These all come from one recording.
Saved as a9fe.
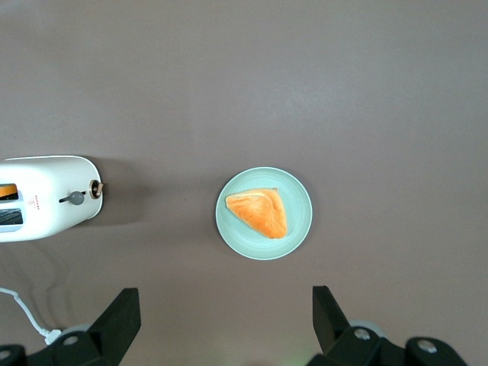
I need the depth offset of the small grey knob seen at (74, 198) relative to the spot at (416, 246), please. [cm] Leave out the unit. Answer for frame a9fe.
-14
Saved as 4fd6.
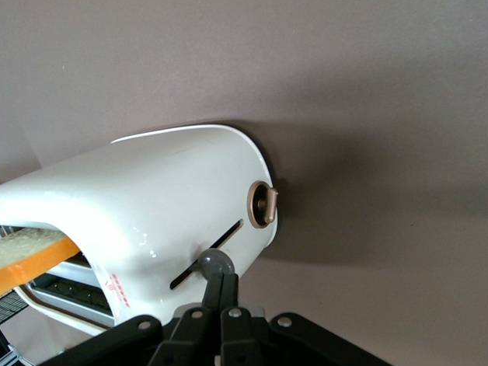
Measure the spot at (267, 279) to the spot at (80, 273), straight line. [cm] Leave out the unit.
20
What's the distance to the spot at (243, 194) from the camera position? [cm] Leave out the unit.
23
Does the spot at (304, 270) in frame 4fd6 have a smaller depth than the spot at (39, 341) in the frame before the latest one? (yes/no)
yes
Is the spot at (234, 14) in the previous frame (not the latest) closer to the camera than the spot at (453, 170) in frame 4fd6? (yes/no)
no
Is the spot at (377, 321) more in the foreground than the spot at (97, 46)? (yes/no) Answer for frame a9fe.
no
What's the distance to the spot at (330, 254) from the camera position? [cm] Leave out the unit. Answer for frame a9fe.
64
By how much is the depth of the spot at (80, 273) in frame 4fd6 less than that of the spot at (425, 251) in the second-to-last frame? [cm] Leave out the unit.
43
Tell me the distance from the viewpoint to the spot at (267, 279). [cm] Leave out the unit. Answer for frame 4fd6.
34
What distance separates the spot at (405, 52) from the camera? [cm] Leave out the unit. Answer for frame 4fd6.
19
